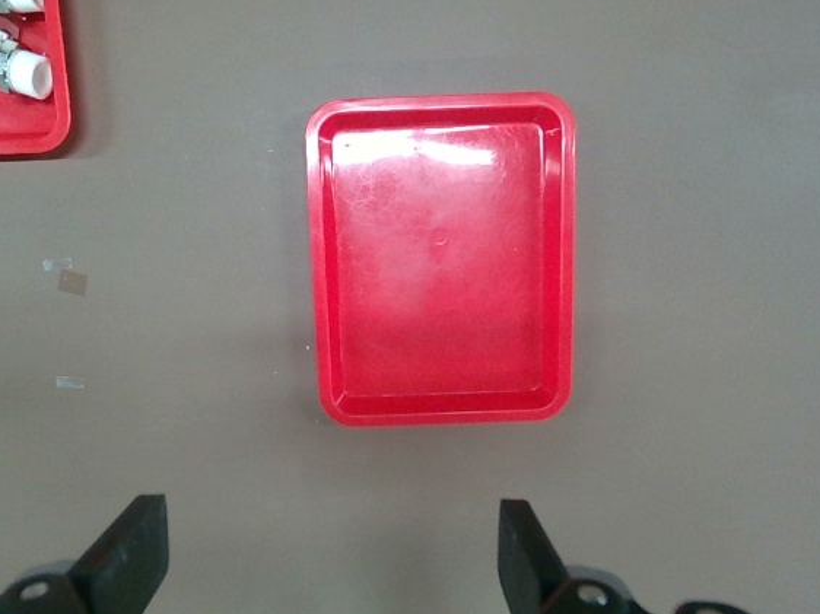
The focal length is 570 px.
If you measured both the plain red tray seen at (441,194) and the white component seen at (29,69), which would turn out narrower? white component
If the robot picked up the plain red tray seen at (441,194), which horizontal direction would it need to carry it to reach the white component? left
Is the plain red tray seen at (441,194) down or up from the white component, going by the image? down
